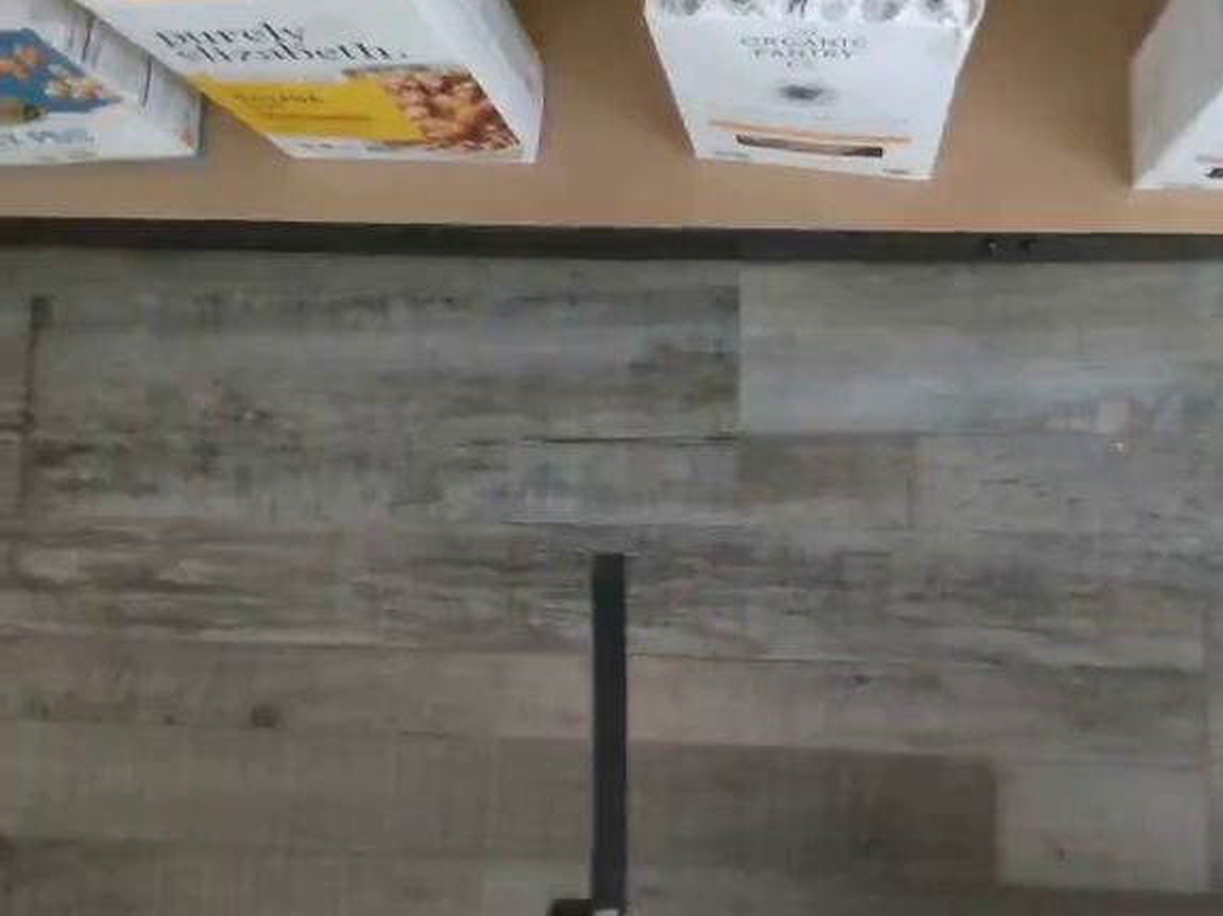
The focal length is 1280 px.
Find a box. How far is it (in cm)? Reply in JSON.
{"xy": [812, 15], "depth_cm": 47.1}
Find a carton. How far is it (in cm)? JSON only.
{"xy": [88, 96], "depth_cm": 59.9}
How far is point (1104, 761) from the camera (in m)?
0.68
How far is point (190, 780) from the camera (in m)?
0.73
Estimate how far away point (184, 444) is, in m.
0.75
